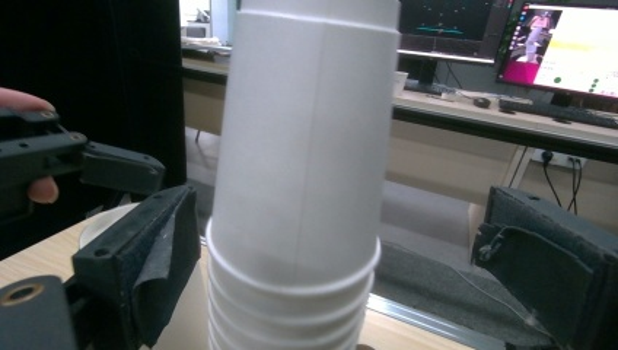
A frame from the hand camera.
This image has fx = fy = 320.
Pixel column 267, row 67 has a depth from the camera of 4.1 inches.
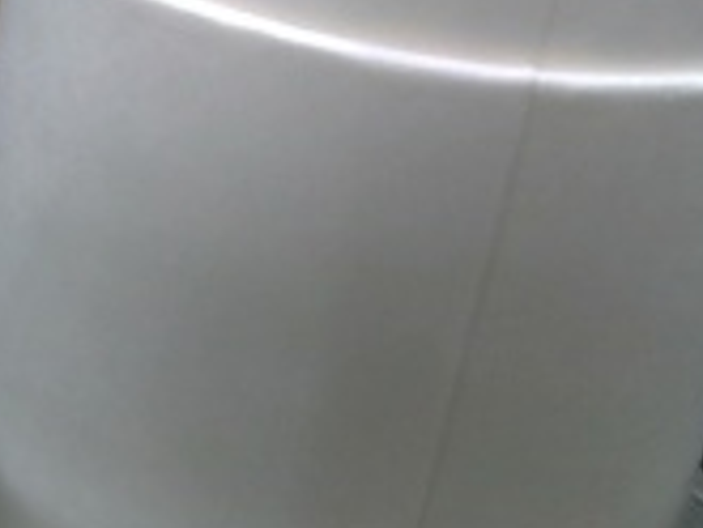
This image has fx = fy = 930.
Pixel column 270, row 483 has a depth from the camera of 2.3 inches.
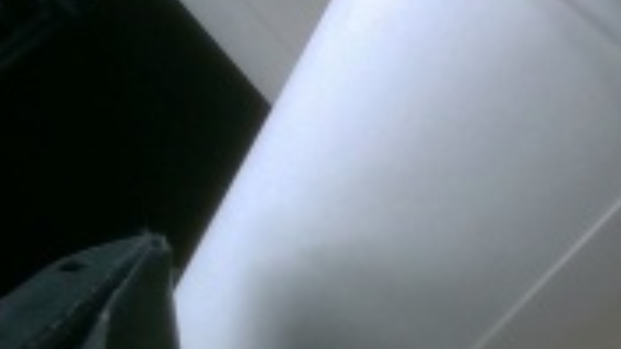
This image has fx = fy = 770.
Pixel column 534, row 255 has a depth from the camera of 3.1 inches.
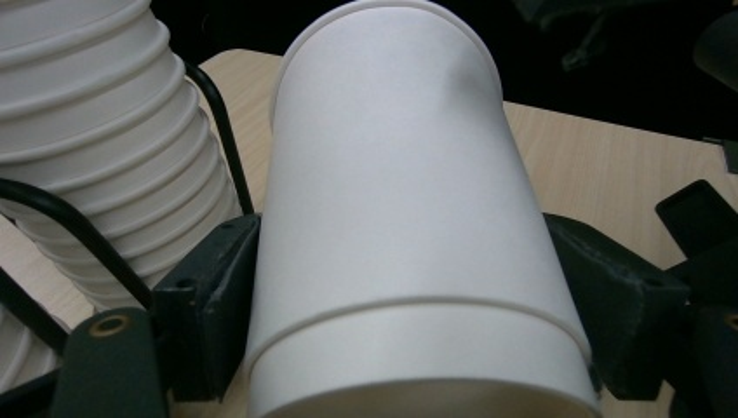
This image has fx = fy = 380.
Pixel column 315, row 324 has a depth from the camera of 2.2 inches.
